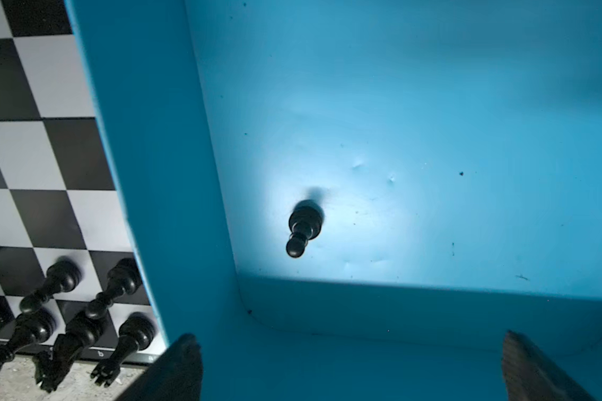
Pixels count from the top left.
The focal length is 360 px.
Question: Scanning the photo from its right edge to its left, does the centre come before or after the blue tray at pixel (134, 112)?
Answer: before

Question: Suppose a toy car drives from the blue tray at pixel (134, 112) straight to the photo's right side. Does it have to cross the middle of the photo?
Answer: yes

